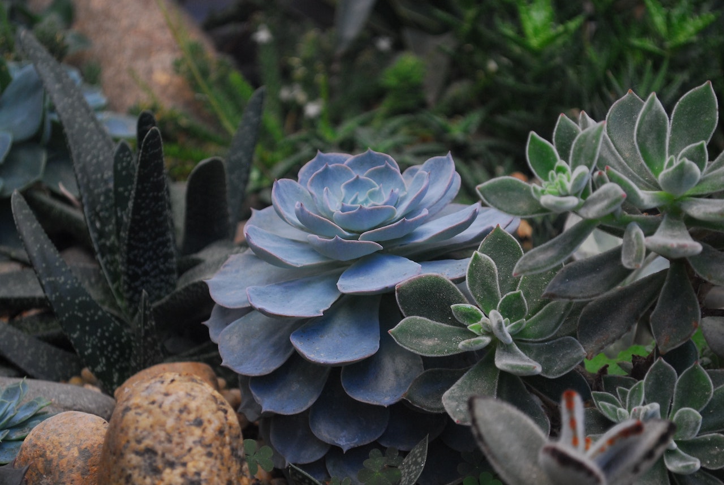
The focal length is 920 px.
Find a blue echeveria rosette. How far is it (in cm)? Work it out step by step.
Location: (339, 298)
Opposite edges: (274, 446), (395, 161)
Span in pixels = sqrt((395 - 274)^2 + (446 - 161)^2) = 310 px
Physical span: about 14.7 cm
Distance from the camera = focal length * physical span / span in pixels = 920 * 14.7 / 310 = 43.6 cm
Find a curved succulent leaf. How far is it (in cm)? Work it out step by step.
Location: (675, 310)
Opposite edges: (669, 350), (681, 261)
Span in pixels = sqrt((681 - 669)^2 + (350 - 261)^2) = 90 px
Physical span: about 3.7 cm
Distance from the camera = focal length * physical span / span in pixels = 920 * 3.7 / 90 = 37.8 cm
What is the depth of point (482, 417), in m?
0.33
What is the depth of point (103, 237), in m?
0.56
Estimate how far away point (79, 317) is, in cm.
50.9
